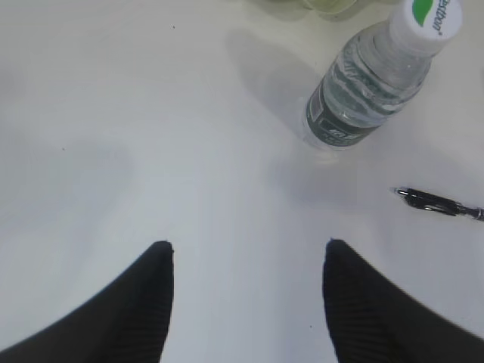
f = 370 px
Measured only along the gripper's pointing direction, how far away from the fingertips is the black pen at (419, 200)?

Still 20.9 cm.

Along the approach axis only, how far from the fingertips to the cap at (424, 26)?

9.6 cm or so.

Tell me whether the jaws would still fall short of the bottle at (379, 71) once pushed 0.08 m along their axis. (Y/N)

Y

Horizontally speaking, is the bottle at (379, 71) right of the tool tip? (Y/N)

Y

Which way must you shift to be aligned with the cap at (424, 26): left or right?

Going by the photo, right.

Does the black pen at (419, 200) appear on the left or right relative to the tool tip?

From what I can see, right.

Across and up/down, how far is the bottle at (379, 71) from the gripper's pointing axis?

The alignment correction needed for the bottle at (379, 71) in gripper coordinates is 7.8 cm to the right and 4.8 cm up.

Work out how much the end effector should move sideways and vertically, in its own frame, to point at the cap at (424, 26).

In the gripper's frame, pointing the fingers straight at the cap at (424, 26) calls for a shift of 8.6 cm to the right and 7.2 cm up.

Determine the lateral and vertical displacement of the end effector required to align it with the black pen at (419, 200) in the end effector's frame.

It's 15.8 cm to the right and 7.6 cm down in the gripper's frame.

